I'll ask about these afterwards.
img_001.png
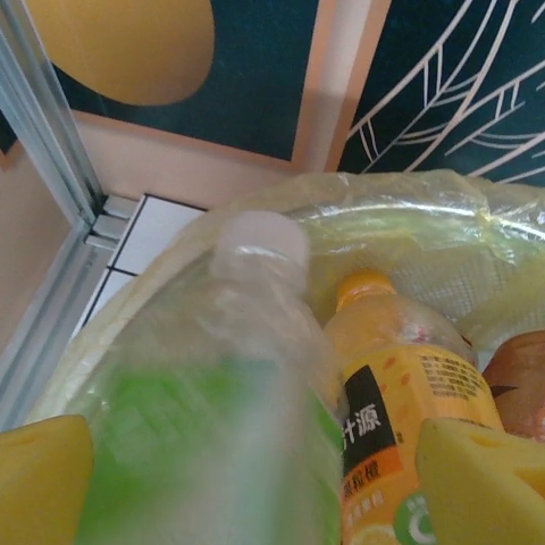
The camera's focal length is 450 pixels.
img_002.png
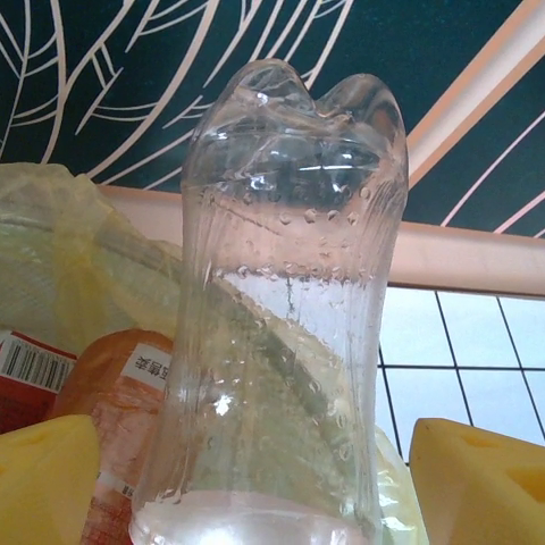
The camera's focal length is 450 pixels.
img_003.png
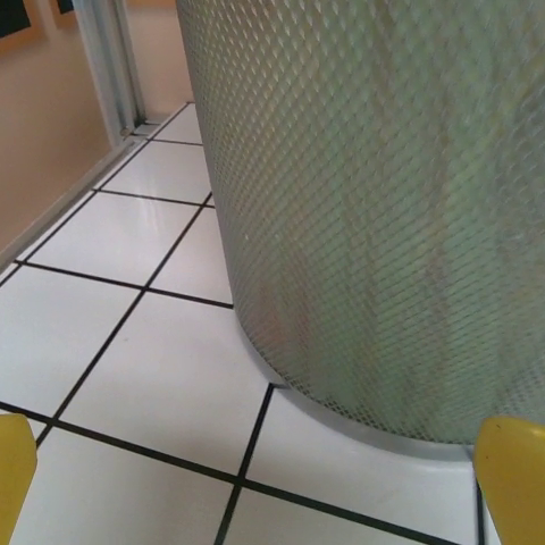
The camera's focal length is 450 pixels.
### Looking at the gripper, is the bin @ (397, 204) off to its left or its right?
right

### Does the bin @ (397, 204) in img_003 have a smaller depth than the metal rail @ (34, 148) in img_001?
yes

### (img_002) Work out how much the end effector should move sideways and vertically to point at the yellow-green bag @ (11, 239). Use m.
0.078 metres to the left, then 0.018 metres up

